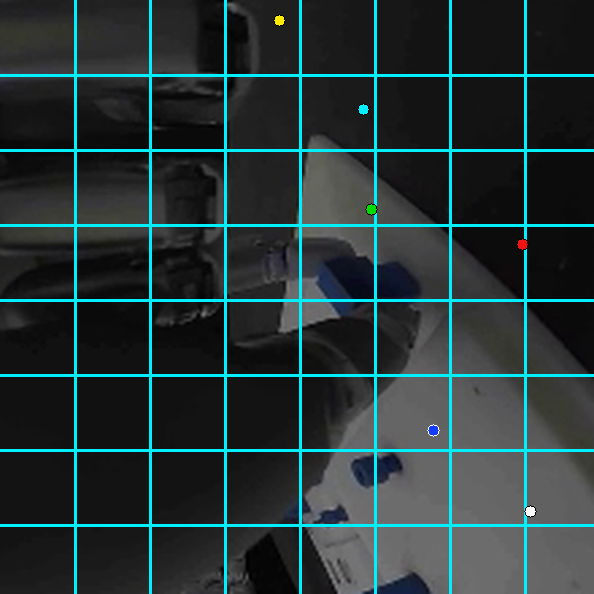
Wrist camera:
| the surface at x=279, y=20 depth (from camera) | 0.183 metres. |
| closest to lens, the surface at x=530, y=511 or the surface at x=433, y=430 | The surface at x=530, y=511. |
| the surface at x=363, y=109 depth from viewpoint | 0.151 metres. |
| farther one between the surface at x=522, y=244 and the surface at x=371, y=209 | The surface at x=371, y=209. |
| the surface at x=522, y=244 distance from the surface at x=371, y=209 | 0.061 metres. |
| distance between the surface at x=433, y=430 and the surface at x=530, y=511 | 0.041 metres. |
